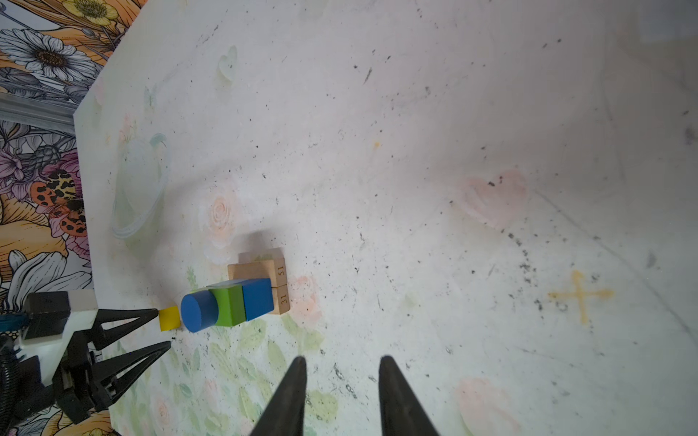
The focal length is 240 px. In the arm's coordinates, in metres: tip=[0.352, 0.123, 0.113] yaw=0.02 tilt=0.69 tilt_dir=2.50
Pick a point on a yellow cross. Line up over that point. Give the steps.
Yellow cross: pixel (580, 295)
Spot straight below the gripper: (415, 296)
Gap right in the picture ≈ 0.088 m
Gap up in the picture ≈ 0.015 m
Picture right, in the arm's axes = (cos(yaw), sin(yaw)) = (cos(0.02), sin(0.02)) = (1.000, 0.020)
Picture up, in the arm's axes = (-sin(yaw), cos(yaw)) = (-0.020, 1.000)
Move = gap right × picture right + gap up × picture up = 0.088 × (1.000, 0.020) + 0.015 × (-0.020, 1.000) = (0.088, 0.017) m
New position = tip + move = (0.352, 0.123) + (0.088, 0.017) = (0.440, 0.140) m
Length of the move = √(0.088² + 0.017²) = 0.090 m
Lined up before the move (within 0.02 m)? 0.090 ≥ 0.02, so no
